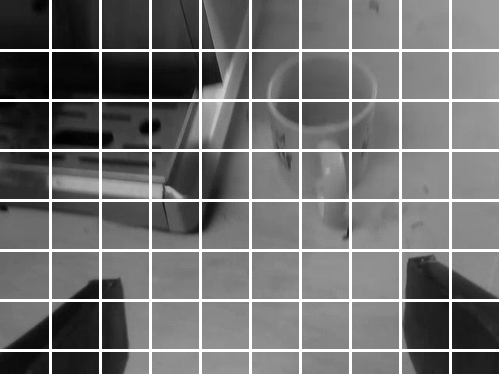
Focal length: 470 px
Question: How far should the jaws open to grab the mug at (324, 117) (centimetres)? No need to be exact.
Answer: 8 cm.

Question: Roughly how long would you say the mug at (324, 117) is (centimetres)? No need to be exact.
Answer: 12 cm.

